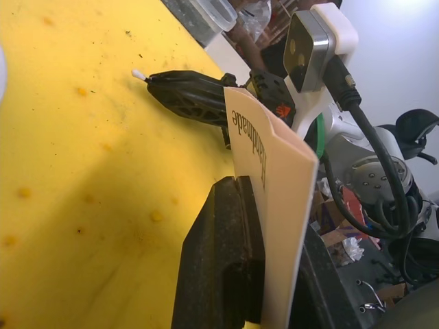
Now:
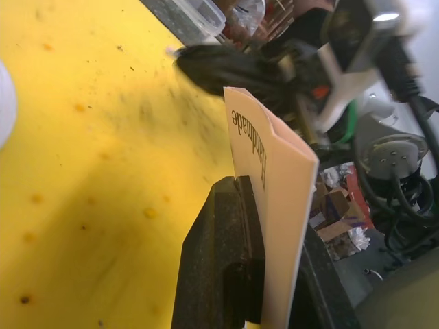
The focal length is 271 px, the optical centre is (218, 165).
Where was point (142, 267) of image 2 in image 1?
[146, 281]
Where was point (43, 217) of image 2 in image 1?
[30, 216]
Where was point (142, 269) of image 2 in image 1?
[146, 282]
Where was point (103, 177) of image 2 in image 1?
[105, 172]
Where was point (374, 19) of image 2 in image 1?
moved
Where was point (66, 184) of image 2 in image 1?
[60, 177]
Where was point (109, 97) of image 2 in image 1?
[114, 83]
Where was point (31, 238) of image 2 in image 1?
[12, 243]
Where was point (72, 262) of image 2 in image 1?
[63, 274]
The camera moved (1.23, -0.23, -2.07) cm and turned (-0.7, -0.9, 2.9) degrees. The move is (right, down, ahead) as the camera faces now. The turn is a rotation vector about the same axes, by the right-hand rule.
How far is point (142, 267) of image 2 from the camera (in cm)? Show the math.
Same point in image 1: (146, 281)
Lens distortion: small
With the camera's turn undone = (146, 281) rotated by (0.7, 0.9, -2.9) degrees = (157, 280)
Shift in x = 157 − 142 = 15 px
Pixels from centre = 157 − 218 = -61 px
Depth = (focal length × move right − pixels from centre × move ahead) / shift = (271 × 1.23 − (-61) × (-2.07)) / 15 = (333.33 − 126.27) / 15 = 207.06 / 15 = 13.8 cm
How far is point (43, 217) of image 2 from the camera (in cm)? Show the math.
Same point in image 1: (30, 216)
Lens distortion: small
With the camera's turn undone = (30, 216) rotated by (0.7, 0.9, -2.9) degrees = (39, 221)
Shift in x = 39 − 43 = -4 px, too small to triangulate
Estimated depth ≈ 11.9 cm
